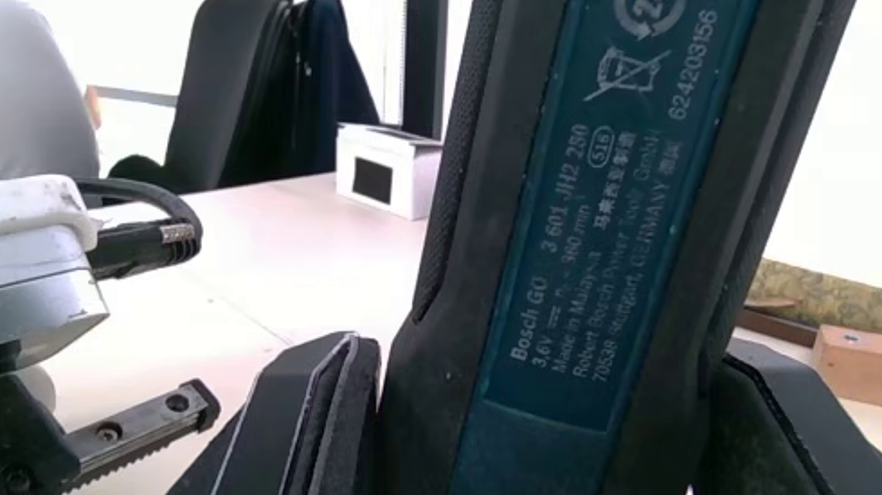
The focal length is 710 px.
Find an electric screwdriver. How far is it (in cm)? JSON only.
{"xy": [648, 51], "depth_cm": 5.9}
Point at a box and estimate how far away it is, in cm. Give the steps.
Position in the image: (386, 168)
Opposite edges: (378, 205), (393, 129)
Size in pixels = √((393 − 378)² + (205 − 129)²) = 77 px
Physical size ≈ 7.8 cm
Depth = focal length × physical size ÷ size in pixels = 710 × 7.8 ÷ 77 = 71.9 cm
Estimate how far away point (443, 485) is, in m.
0.075
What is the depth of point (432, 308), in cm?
7.2
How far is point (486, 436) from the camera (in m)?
0.072
